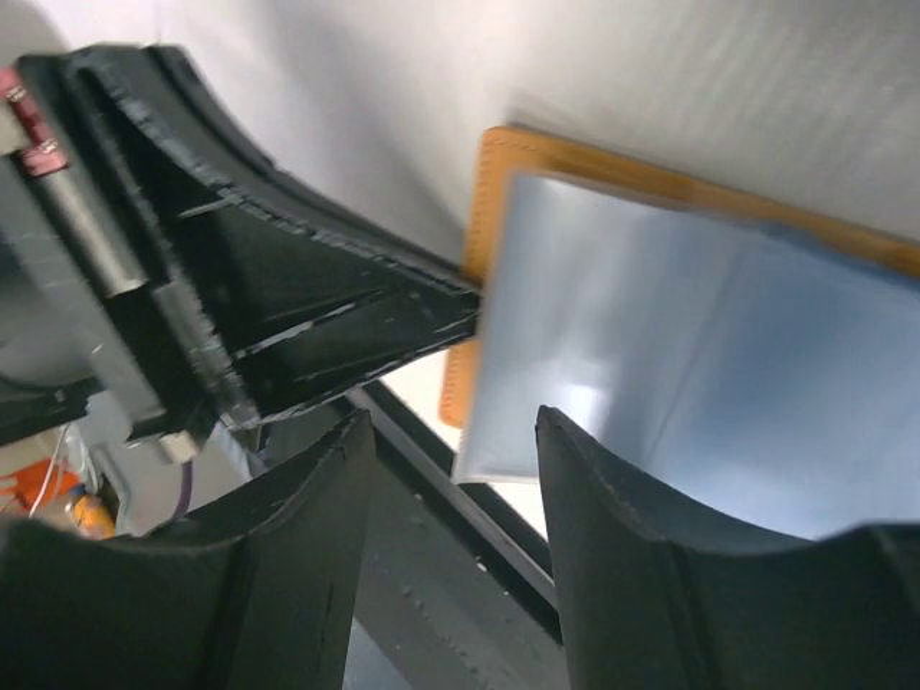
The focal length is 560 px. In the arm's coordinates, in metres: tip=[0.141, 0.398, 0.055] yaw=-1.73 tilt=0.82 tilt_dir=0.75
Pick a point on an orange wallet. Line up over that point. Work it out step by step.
Orange wallet: at (509, 150)
Going straight down, the gripper lands at: (516, 372)
Offset right in the picture ≈ -0.014 m
Offset up in the picture ≈ 0.062 m
Picture right, in the arm's axes = (cos(yaw), sin(yaw)) = (cos(-1.73), sin(-1.73)) = (-0.159, -0.987)
Picture up, in the arm's axes = (-sin(yaw), cos(yaw)) = (0.987, -0.159)
Move = offset right × picture right + offset up × picture up = -0.014 × (-0.159, -0.987) + 0.062 × (0.987, -0.159) = (0.063, 0.004) m
Goal = tip + move = (0.141, 0.398) + (0.063, 0.004) = (0.204, 0.402) m
Length of the move = √(0.063² + 0.004²) = 0.063 m
Lined up before moving (within 0.02 m)? 0.063 ≥ 0.02, so no
